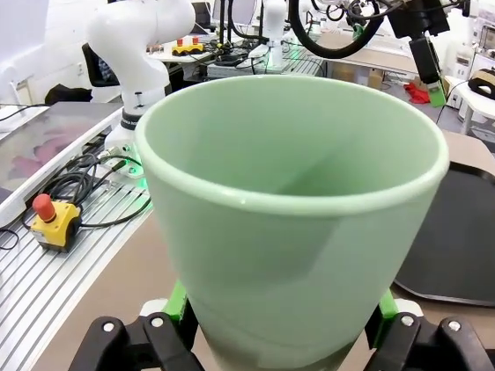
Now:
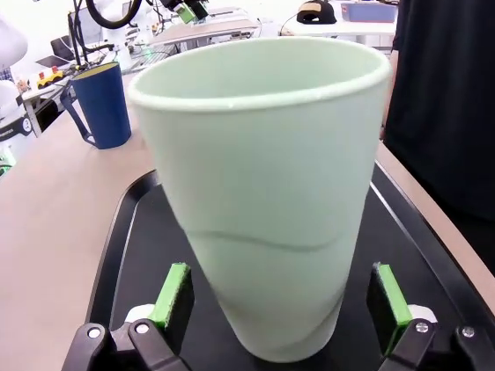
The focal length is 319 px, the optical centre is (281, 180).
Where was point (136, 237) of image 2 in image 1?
out of view
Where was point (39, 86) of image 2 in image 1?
[173, 52]
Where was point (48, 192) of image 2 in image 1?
hidden
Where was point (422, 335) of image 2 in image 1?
on the gripper
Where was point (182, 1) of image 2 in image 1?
[438, 77]
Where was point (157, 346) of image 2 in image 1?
on the gripper
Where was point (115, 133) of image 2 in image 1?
hidden
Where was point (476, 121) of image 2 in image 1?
out of view
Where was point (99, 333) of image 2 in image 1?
on the gripper
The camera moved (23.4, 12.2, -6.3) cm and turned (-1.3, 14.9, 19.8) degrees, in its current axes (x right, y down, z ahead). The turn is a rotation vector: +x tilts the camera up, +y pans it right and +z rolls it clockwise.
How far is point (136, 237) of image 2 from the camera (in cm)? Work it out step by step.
Match in image 1: out of view, so can't triangulate
Depth by eye ≈ 26.7 cm
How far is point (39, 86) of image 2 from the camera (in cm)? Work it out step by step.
Match in image 1: (173, 52)
Lens distortion: too large to triangulate
Depth by eye ≈ 150.3 cm
